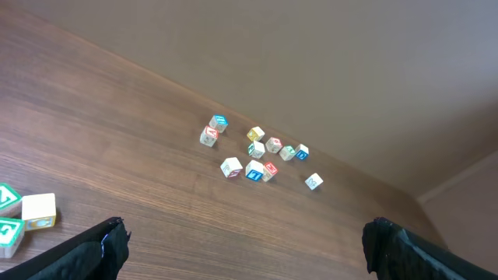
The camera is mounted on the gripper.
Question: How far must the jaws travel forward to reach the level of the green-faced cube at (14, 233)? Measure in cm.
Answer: Roughly 12.0cm.

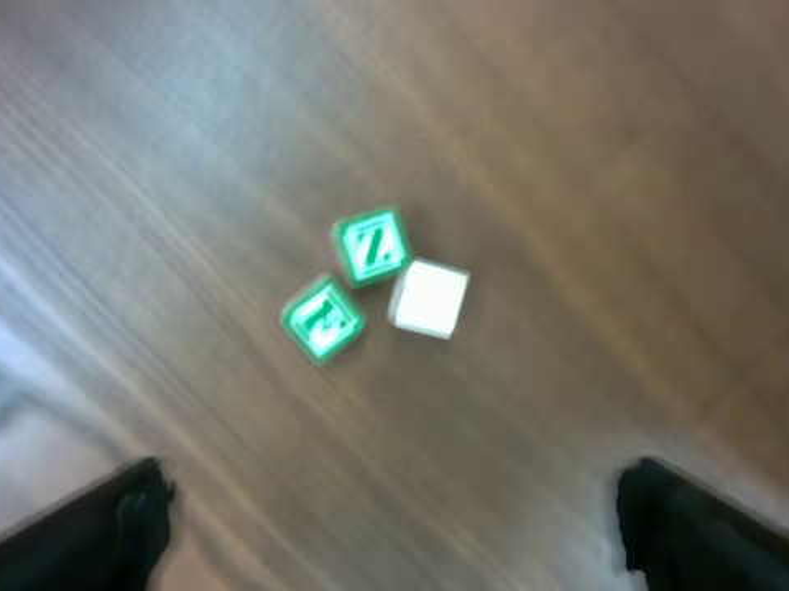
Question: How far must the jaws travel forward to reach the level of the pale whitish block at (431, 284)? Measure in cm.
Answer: Roughly 16.5cm.

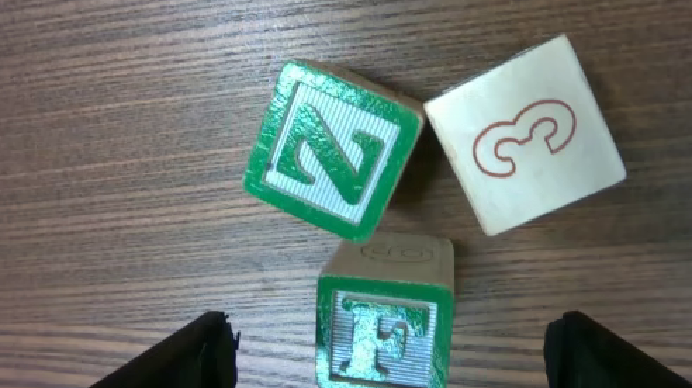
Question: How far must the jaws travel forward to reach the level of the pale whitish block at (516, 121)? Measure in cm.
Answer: Roughly 1.1cm.

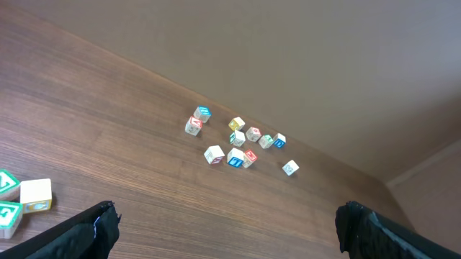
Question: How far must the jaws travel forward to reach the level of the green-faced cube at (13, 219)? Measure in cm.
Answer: Roughly 11.8cm.

